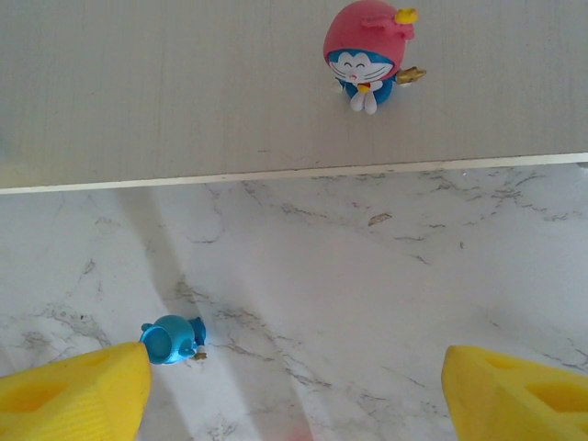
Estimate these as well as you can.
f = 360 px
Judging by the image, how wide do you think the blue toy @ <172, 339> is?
1.1 in

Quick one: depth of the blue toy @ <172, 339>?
8.2 in

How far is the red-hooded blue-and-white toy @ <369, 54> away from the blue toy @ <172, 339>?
7.0 in

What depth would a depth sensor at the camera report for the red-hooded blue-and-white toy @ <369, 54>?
4.9 in

